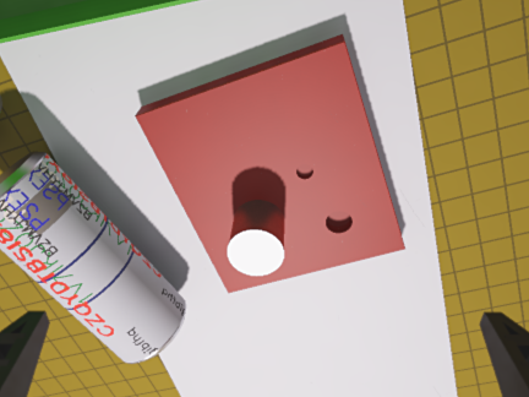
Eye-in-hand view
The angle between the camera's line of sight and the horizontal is 59°.
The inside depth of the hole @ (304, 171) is 3 mm.
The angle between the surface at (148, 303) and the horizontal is 59°.
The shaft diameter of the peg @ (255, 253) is 30 mm.
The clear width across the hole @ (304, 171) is 9 mm.
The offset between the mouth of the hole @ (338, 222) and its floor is 7 mm.
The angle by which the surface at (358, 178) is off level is 0°.
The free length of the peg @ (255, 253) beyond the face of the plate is 30 mm.
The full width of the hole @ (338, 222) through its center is 15 mm.
